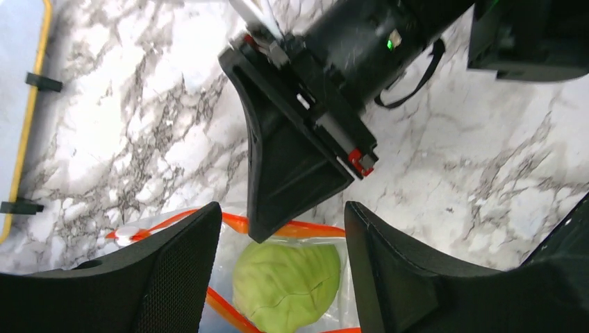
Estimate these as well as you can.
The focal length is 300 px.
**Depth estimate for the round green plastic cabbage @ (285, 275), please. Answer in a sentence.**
The camera is 226 millimeters from the round green plastic cabbage @ (285, 275).

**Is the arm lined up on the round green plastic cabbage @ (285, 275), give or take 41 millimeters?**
No.

